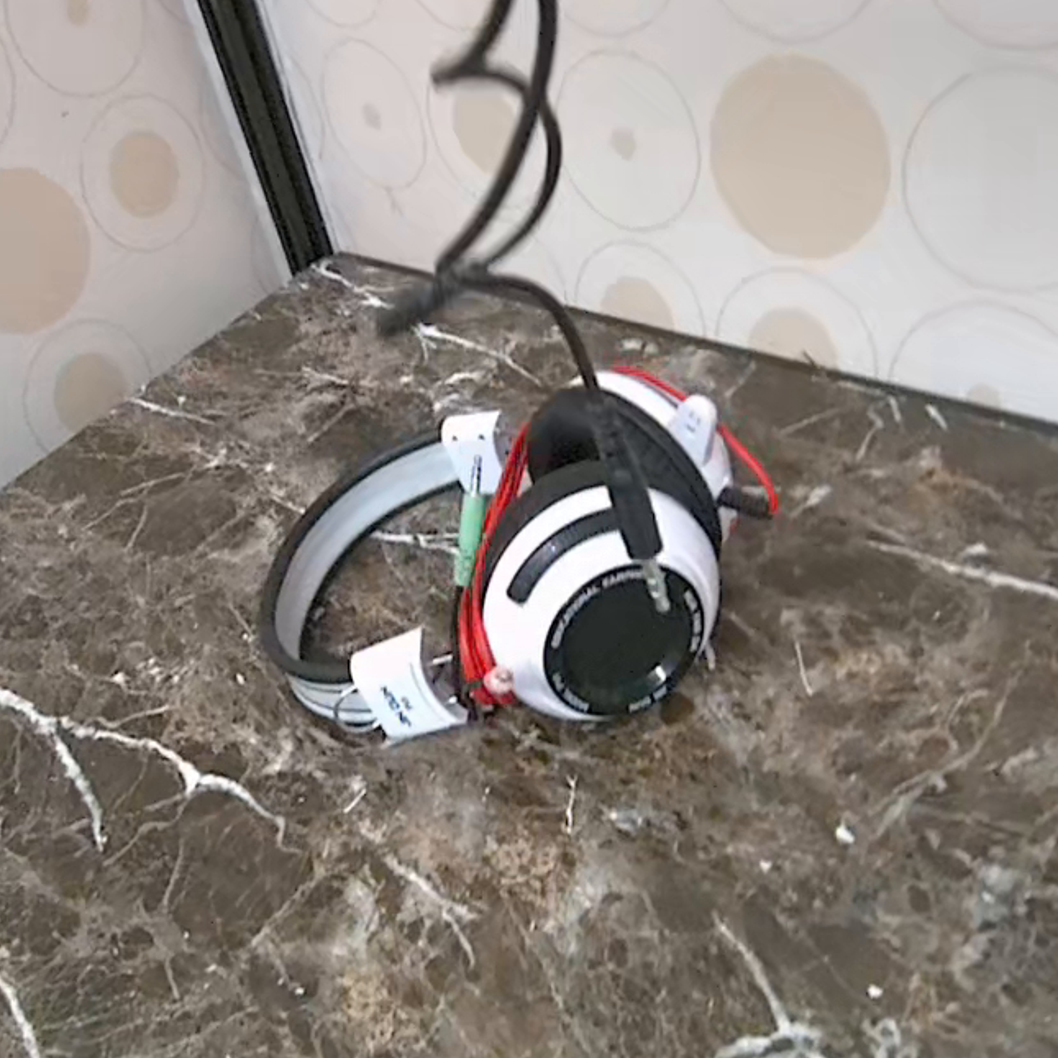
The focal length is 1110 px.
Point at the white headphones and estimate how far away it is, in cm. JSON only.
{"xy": [584, 625], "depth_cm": 41.6}
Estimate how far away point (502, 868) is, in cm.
42.8
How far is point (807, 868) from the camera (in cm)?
39.8
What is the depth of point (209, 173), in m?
0.86
